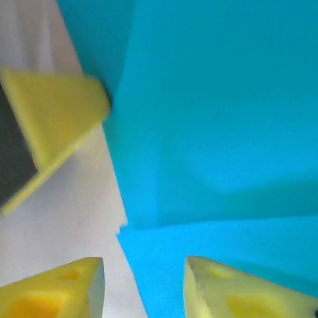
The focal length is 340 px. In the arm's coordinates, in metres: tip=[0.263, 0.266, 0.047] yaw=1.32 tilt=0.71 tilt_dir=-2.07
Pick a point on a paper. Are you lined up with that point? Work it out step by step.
Paper: pixel (253, 102)
Going straight down, the gripper lands at: (208, 226)
Gap right in the image ≈ 0.012 m
Gap up in the image ≈ 0.045 m
Image right, in the arm's axes = (cos(yaw), sin(yaw)) = (cos(1.32), sin(1.32)) = (0.248, 0.969)
Image up, in the arm's axes = (-sin(yaw), cos(yaw)) = (-0.969, 0.248)
Move = gap right × image right + gap up × image up = 0.012 × (0.248, 0.969) + 0.045 × (-0.969, 0.248) = (-0.041, 0.023) m
Target = tip + move = (0.263, 0.266) + (-0.041, 0.023) = (0.222, 0.289) m
Distance to move = √((-0.041)² + 0.023²) = 0.047 m
Lined up (within 0.02 m)? 0.047 ≥ 0.02, so no
